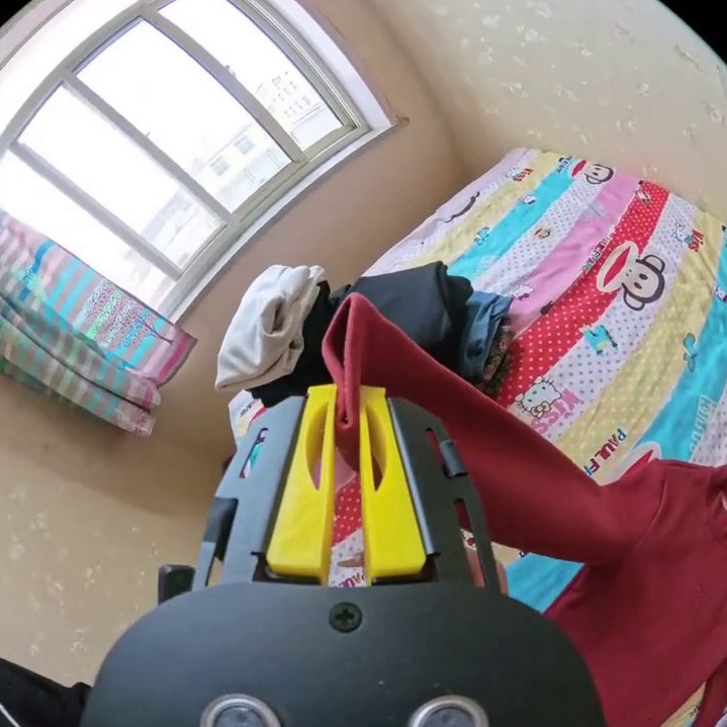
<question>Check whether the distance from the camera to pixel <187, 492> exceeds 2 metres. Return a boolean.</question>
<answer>false</answer>
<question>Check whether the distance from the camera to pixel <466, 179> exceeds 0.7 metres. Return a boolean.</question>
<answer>true</answer>
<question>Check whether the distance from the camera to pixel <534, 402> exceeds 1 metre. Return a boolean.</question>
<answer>false</answer>
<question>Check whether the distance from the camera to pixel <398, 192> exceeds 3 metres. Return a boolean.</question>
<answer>false</answer>
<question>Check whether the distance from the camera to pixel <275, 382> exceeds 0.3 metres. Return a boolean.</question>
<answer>true</answer>
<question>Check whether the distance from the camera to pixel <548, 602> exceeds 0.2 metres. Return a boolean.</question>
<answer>true</answer>
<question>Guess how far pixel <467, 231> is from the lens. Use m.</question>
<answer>The camera is 0.833 metres from pixel <467, 231>.</answer>
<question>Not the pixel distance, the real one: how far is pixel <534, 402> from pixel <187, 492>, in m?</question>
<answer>1.631 metres</answer>
